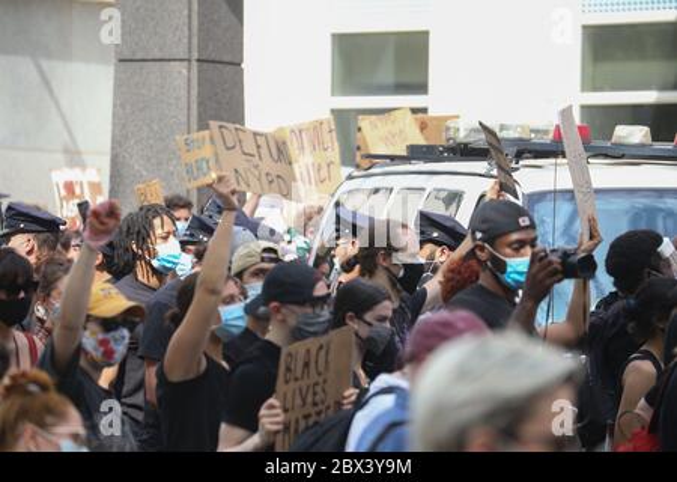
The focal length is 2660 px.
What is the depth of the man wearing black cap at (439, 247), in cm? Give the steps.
Edges: (422, 209), (422, 286)
Physical size ≈ 38.7 cm
Size in pixels = 286 - 209 = 77 px
Distance from the camera = focal length × physical size / size in pixels = 2660 × 38.7 / 77 = 1336.9 cm
